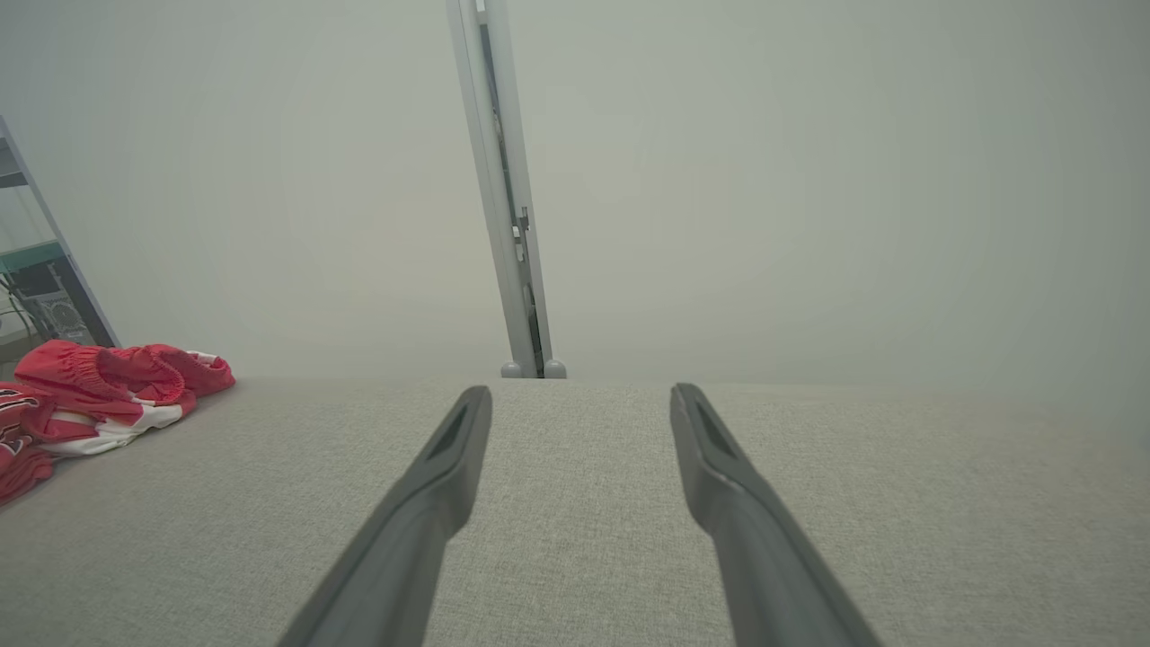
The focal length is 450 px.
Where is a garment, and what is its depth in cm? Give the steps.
Pixel: (126, 389)
Endpoints: (121, 446), (126, 349)
Apparent size = √((126 − 121)² + (446 − 349)²) = 97 px
Actual size ≈ 9.1 cm
Depth = focal length × actual size ÷ apparent size = 450 × 9.1 ÷ 97 = 42.2 cm
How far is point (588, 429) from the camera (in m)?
0.36
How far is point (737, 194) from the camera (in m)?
0.58
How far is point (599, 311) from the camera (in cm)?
70.3
